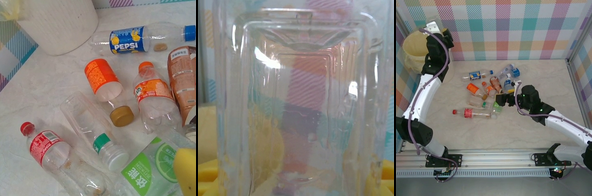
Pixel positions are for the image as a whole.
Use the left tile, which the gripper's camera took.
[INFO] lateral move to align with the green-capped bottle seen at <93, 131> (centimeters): right 3
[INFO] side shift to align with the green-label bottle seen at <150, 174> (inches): right 4
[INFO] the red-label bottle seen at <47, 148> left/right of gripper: left
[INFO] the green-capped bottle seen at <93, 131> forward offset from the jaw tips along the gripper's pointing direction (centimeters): 20
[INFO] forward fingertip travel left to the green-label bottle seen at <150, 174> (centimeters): 10
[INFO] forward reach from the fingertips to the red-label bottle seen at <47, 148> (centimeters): 18
